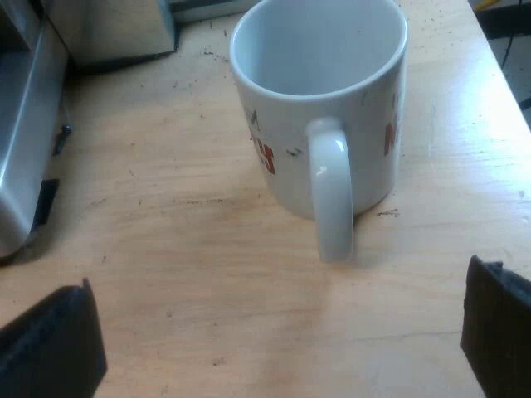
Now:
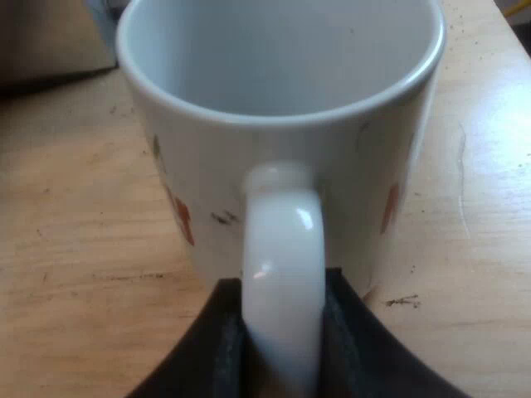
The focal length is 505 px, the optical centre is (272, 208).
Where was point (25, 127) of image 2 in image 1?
[107, 98]
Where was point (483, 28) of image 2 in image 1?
[456, 20]
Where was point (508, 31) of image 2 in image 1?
[474, 22]
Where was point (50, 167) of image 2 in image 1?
[132, 128]
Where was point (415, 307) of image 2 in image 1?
[395, 216]
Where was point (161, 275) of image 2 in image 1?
[221, 200]
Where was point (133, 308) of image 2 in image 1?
[205, 221]
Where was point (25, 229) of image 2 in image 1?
[120, 171]
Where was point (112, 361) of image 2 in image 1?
[194, 253]
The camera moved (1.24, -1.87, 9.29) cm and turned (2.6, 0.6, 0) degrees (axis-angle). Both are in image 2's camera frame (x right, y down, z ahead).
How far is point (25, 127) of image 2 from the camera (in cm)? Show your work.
Match in image 1: (107, 98)
Lens distortion: small
Without the rotation = (107, 98) rotated by (-2.6, -0.6, 0) degrees = (103, 121)
Disparity in x = 103 - 25 = 78 px
Pixels from centre = 103 - 272 = -169 px
Depth = (focal length · move right - pixels from centre · move ahead) / disparity = (505 · 1.24 - (-169) · 9.29) / 78 = (626.2 - (-1570.01)) / 78 = 2196.21 / 78 = 28.2 cm
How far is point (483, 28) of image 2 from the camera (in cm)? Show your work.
Match in image 1: (456, 20)
Lens distortion: small
Without the rotation = (456, 20) rotated by (-2.6, -0.6, 0) degrees = (447, 46)
Disparity in x = 447 - 483 = -36 px
Pixels from centre = 447 - 272 = 175 px
Depth = (focal length · move right - pixels from centre · move ahead) / disparity = (505 · 1.24 - 175 · 9.29) / (-36) = (626.2 - 1625.75) / (-36) = -999.55 / (-36) = 27.8 cm
